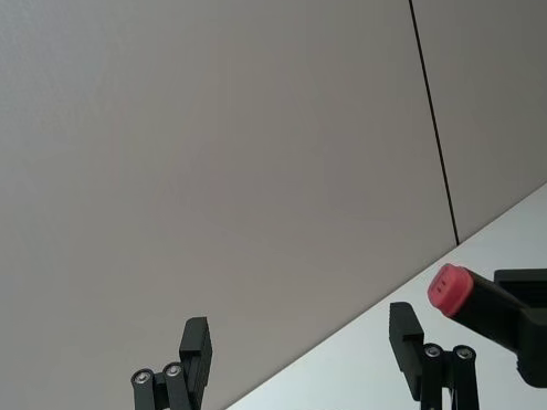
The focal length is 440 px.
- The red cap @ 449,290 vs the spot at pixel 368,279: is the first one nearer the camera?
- yes
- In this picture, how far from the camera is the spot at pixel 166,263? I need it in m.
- 0.35 m from the camera.
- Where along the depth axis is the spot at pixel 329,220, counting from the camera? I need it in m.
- It's 0.42 m away.
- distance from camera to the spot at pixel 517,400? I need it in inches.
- Around 12 in.
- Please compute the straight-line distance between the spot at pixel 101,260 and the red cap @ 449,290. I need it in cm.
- That's roughly 26 cm.
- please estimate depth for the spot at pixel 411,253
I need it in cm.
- Looks like 48 cm.
